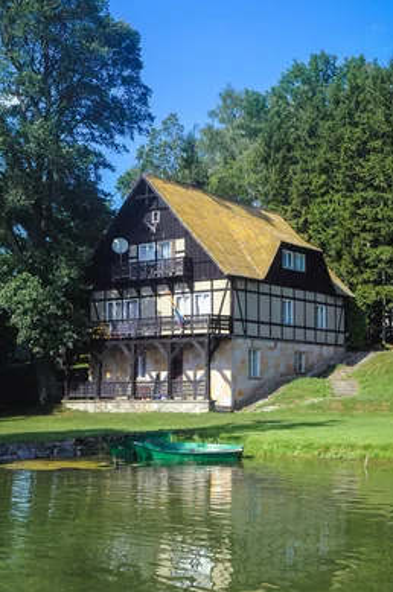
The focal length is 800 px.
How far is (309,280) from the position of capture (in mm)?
54257

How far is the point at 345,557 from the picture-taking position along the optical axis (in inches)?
477

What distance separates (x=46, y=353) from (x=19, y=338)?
2469mm

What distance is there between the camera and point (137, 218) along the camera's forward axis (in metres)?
53.1

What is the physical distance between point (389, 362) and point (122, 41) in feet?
89.7

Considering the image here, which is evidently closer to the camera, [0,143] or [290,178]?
[0,143]

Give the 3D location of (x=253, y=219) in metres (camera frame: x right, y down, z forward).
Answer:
(4.02, -5.34, 57.14)

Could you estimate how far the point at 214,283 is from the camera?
49.0m

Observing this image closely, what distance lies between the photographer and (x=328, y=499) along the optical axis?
18165mm

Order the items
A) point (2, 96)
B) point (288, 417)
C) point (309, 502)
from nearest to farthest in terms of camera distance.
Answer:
point (309, 502) → point (288, 417) → point (2, 96)

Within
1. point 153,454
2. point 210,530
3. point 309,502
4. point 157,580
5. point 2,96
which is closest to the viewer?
point 157,580

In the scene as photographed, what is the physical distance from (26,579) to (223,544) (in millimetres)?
3751

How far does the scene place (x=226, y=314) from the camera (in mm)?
48156

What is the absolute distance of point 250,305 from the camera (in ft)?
162

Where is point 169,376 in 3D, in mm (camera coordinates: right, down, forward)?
(-1589, 4816, 47757)

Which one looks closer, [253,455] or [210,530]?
[210,530]

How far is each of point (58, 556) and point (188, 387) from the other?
3623cm

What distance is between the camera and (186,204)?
5246 centimetres

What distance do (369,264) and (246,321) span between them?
14.4 metres

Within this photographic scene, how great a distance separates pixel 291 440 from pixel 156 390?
69.8 feet

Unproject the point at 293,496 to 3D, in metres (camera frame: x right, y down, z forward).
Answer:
(2.28, 4.74, 18.74)

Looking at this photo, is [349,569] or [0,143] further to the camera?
[0,143]

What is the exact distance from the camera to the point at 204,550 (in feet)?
41.9
